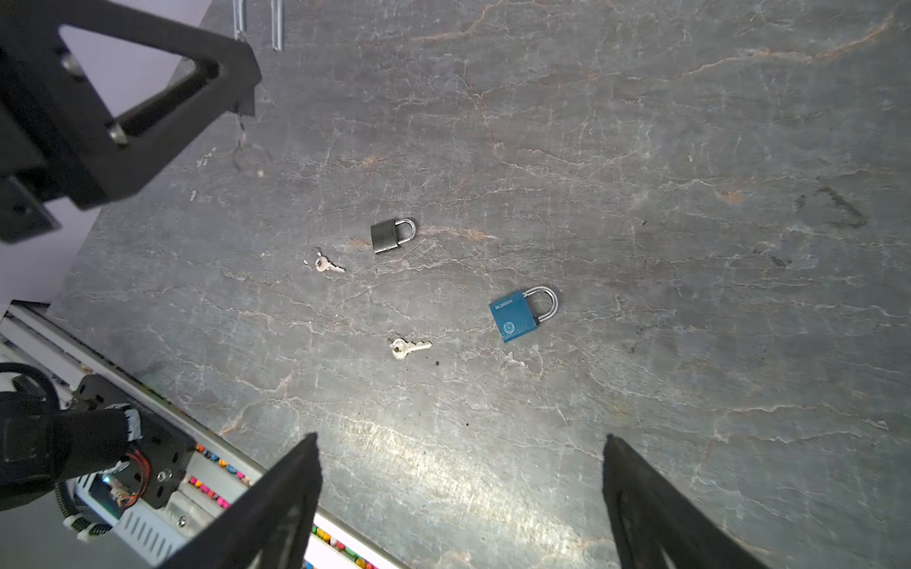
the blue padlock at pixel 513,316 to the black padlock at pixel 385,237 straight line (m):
0.161
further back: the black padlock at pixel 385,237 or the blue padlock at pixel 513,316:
black padlock
